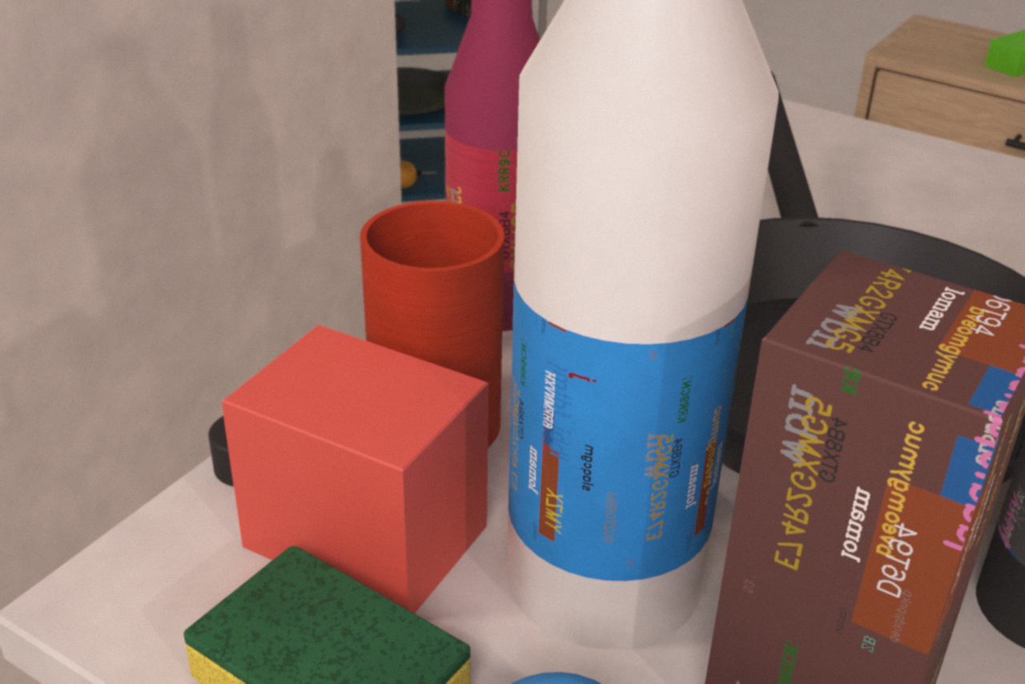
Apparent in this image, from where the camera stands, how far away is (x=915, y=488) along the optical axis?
37.0cm

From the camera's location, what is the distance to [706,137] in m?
0.376

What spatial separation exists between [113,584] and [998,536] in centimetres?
38.3

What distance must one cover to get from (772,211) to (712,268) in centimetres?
44.3

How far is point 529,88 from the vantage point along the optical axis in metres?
0.398

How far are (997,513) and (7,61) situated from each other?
70.0 cm

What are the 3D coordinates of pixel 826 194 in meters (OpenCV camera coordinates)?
(0.223, -0.105, 0.855)

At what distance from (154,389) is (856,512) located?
0.813 metres

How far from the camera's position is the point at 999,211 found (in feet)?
2.753

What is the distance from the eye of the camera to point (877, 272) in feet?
1.345

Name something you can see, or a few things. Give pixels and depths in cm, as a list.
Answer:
- mug [438, 299]: 54.6 cm

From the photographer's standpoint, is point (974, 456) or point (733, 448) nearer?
point (974, 456)

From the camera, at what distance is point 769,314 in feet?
2.345

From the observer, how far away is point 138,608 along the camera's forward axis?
1.699 feet

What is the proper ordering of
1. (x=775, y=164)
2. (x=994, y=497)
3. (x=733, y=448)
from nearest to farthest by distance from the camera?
(x=994, y=497) → (x=733, y=448) → (x=775, y=164)

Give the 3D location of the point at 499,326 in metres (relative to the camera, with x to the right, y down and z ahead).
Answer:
(-0.006, -0.008, 0.582)

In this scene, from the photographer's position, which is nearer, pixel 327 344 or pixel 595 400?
pixel 595 400

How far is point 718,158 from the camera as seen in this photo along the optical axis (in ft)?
1.256
